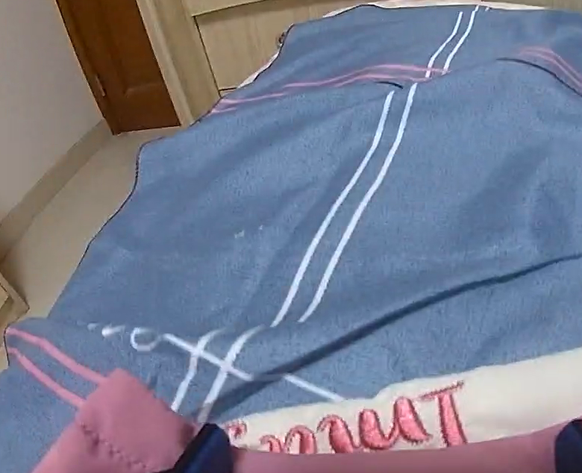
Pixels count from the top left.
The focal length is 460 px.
Prompt: how about the surface at (254, 181), is it farther than 12 cm from the camera
Response: Yes

Prompt: closer to camera: the surface at (95, 163) or the surface at (53, 241)?
Response: The surface at (53, 241)

Prompt: How do the surface at (230, 456) and the surface at (356, 276) compare, which is closer to the camera?
Response: The surface at (230, 456)

Prompt: Give me the range from the camera to the surface at (379, 298). Report lengths in centimetres.
Response: 17.1 cm

Prompt: Could you estimate how far the surface at (62, 107) is from the camera? Report lengths in centimetres.
Response: 158.2 cm

Prompt: Between the surface at (254, 181) and the surface at (230, 456), how far is it? Report lengths in centimetres.
Response: 18.3 cm

